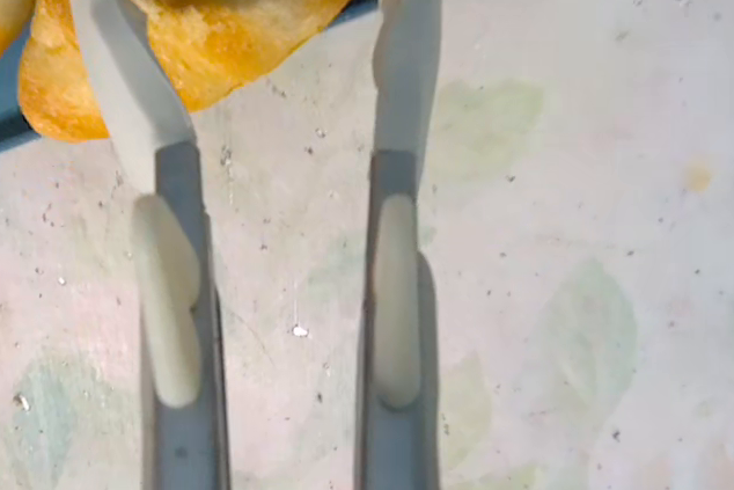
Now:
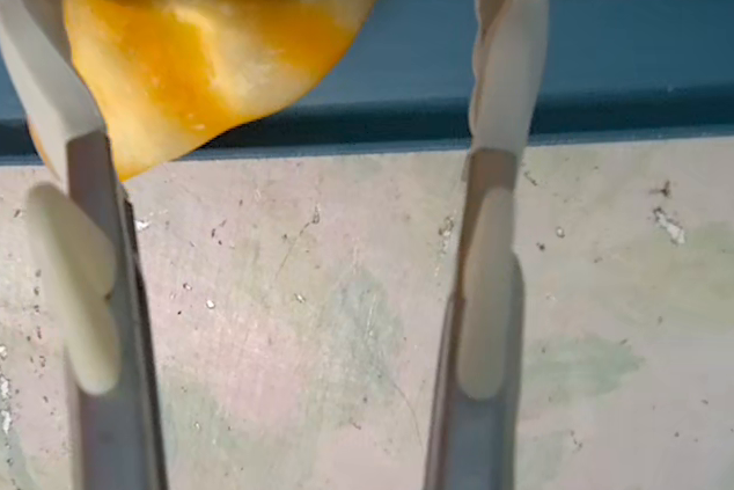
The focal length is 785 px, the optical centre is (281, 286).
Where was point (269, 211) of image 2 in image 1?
[82, 185]
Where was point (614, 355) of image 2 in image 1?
hidden
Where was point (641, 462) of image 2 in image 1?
[467, 327]
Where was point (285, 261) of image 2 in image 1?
[108, 225]
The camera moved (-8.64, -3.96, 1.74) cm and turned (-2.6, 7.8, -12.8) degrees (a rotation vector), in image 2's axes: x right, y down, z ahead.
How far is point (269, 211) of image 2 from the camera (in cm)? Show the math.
Same point in image 1: (82, 185)
Lens distortion: small
Without the rotation = (82, 185) rotated by (2.6, -7.8, 12.8) degrees = (-4, 87)
Parallax in x = -4 − 269 = -273 px
Pixels from centre = -4 − 281 = -285 px
Depth = (focal length × move right − pixels from centre × move ahead) ÷ parallax = (785 × (-8.64) − (-285) × 1.74) ÷ (-273) = (-6782.4 − (-495.9)) ÷ (-273) = -6286.5 ÷ (-273) = 23.0 cm
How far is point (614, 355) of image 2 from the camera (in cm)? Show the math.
Same point in image 1: hidden, so can't triangulate
Depth by eye ≈ 22.6 cm
